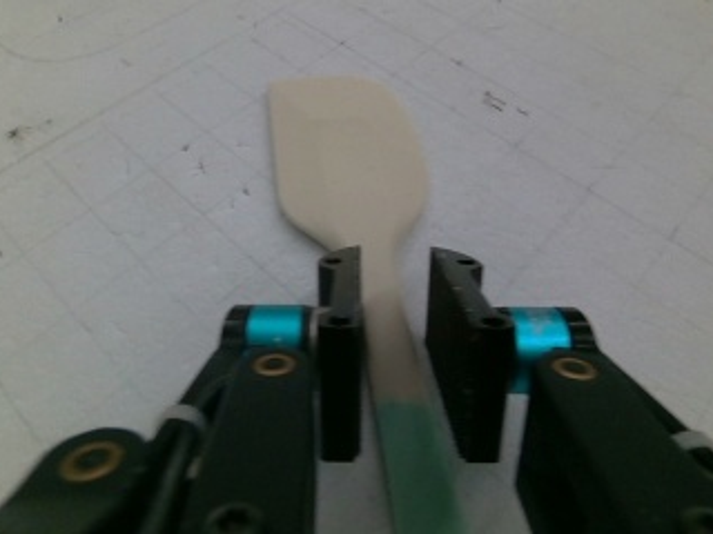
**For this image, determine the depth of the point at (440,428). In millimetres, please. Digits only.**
91

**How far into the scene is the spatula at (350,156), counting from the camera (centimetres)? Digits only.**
14.4

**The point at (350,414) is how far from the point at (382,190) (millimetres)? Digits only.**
77

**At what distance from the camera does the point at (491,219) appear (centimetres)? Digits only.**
13.4

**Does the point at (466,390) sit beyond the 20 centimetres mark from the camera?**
No

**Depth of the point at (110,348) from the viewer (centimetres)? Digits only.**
11.2

